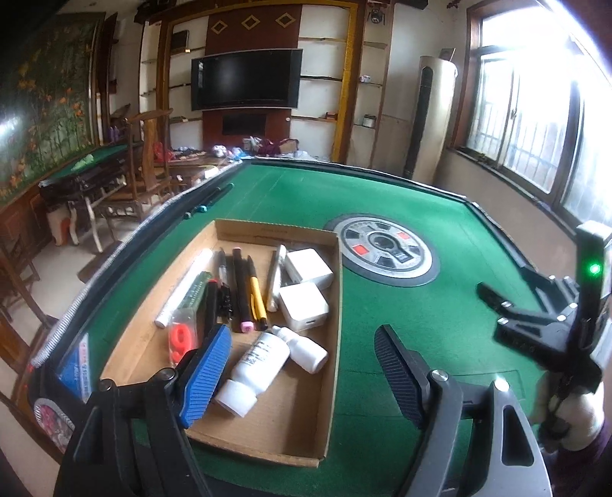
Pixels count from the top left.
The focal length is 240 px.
Which is farther out, the green felt table at pixel (451, 313) or the shallow cardboard tray at pixel (333, 344)?
Answer: green felt table
Determine the distance from the green felt table at pixel (451, 313) to the shallow cardboard tray at pixel (333, 344). (Unit: cm) Digits only.
Answer: 20.2
Which object has the greater depth, the spot at pixel (228, 169) or the spot at pixel (260, 428)?
Answer: spot at pixel (228, 169)
closer to camera: the spot at pixel (437, 125) or the spot at pixel (274, 316)?
Answer: spot at pixel (274, 316)
Judging by depth only, is the spot at pixel (358, 116) nearer to the viewer than the spot at pixel (464, 307)? Write 1 for yes and 0 for no.
Answer: 0
From the camera, how far is the spot at pixel (287, 75), in cm? Digits only.
Answer: 175.9
Please compute the straight-line distance between the spot at pixel (464, 307) and the spot at pixel (260, 428). (Unit: cm) Digits only.
Answer: 32.8
